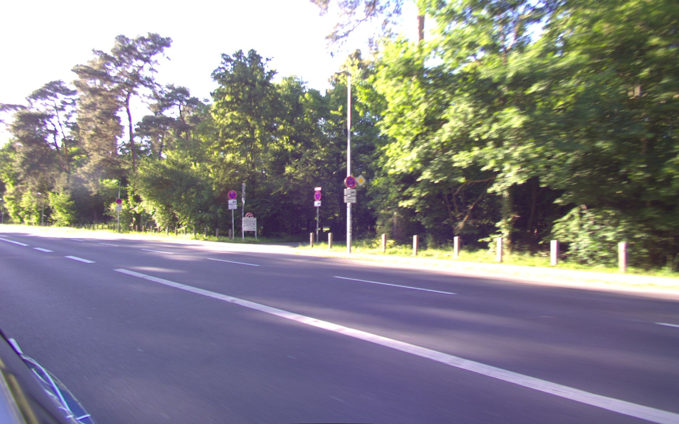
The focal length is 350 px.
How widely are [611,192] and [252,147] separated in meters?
21.6

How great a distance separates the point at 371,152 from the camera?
2366 cm

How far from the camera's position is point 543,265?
474 inches

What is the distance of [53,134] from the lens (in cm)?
5017

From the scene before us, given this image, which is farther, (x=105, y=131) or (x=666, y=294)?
(x=105, y=131)

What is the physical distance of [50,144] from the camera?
50.1m

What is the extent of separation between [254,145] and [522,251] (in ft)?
70.8

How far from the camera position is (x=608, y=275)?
9.55 m

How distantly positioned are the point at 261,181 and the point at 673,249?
995 inches

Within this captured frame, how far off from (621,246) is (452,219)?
7016mm

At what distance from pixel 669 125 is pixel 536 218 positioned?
6989 millimetres

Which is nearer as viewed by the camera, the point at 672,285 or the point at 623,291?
the point at 623,291

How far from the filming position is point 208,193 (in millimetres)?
28550

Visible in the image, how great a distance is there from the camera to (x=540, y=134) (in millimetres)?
9777

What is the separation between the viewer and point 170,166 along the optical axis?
33.4 metres

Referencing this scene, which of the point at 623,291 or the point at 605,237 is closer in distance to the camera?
the point at 623,291

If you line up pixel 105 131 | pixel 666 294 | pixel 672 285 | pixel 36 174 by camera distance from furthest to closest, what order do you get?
pixel 36 174 > pixel 105 131 > pixel 672 285 > pixel 666 294

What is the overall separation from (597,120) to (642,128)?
3.60 feet

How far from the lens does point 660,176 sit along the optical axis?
10775mm

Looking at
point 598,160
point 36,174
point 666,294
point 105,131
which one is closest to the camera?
point 666,294

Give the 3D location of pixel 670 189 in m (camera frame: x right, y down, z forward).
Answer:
(9.80, -0.59, 10.29)

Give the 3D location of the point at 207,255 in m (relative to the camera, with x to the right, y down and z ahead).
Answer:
(-5.04, 1.73, 14.07)

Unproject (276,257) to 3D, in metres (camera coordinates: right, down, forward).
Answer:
(-2.16, 1.69, 13.27)
